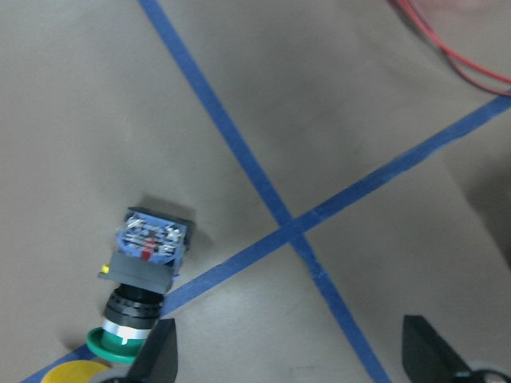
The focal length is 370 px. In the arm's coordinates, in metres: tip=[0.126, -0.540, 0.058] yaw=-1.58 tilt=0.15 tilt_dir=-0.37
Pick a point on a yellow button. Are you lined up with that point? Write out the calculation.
Yellow button: at (78, 371)
Where the gripper would land: (273, 289)
Error right in the picture ≈ -0.110 m
Error up in the picture ≈ -0.037 m
Picture right, in the arm's axes = (cos(yaw), sin(yaw)) = (cos(-1.58), sin(-1.58)) = (-0.009, -1.000)
Picture up, in the arm's axes = (-sin(yaw), cos(yaw)) = (1.000, -0.009)
Move = error right * picture right + error up * picture up = -0.110 * (-0.009, -1.000) + (-0.037) * (1.000, -0.009) = (-0.036, 0.110) m
Target = tip + move = (0.126, -0.540) + (-0.036, 0.110) = (0.090, -0.430) m
Distance to move = sqrt((-0.036)^2 + 0.110^2) = 0.116 m
Lined up (within 0.02 m)? 0.116 >= 0.02, so no
